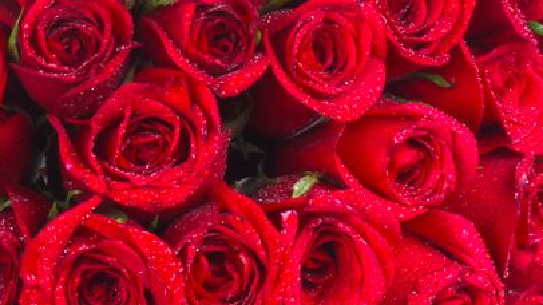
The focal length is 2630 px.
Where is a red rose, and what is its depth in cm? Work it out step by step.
Position in the image: (391, 154)
Opposite edges: (278, 149), (476, 162)
Size in the image = √((476 − 278)² + (162 − 149)²) = 198 px
Real size ≈ 5.8 cm
Distance from the camera = focal length × real size / size in the image = 2630 × 5.8 / 198 = 77.0 cm
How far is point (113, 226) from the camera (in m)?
0.74
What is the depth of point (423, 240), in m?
0.79
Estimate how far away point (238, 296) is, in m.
0.75
